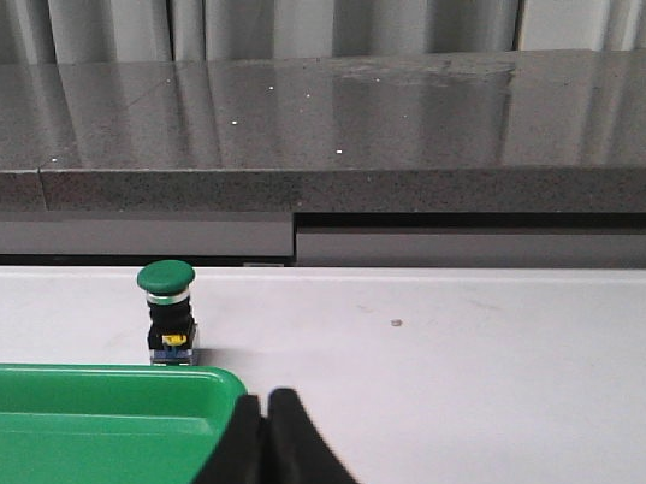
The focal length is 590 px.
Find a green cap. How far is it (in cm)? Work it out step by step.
Position in the image: (164, 277)
Opposite edges: (137, 277), (194, 277)
Size in the image = 194 − 137 = 57 px
Real size ≈ 3.7 cm
Depth = focal length × real size ÷ size in the image = 590 × 3.7 ÷ 57 = 38.3 cm
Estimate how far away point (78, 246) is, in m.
0.576
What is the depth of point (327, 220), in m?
0.547
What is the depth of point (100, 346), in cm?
45.7
